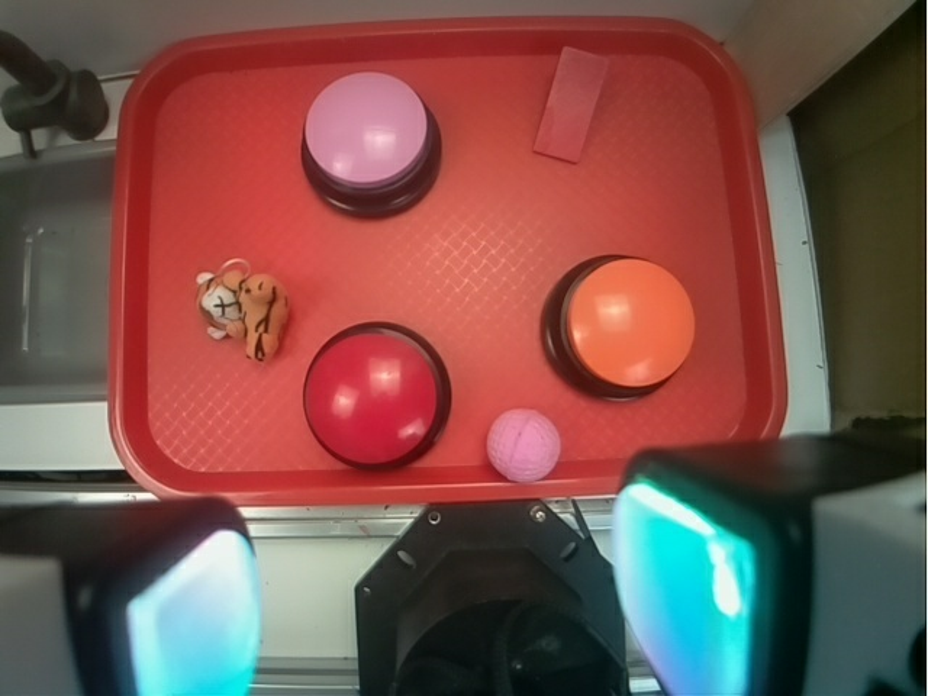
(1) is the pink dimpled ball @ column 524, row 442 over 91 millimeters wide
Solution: no
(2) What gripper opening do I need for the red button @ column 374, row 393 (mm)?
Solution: 82
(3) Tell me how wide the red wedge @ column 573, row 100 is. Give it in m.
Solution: 0.030
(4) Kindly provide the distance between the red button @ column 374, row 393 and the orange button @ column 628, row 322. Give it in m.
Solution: 0.144
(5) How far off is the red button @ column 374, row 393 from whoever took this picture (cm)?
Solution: 25.5
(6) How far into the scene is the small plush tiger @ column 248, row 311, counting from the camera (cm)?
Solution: 26.9
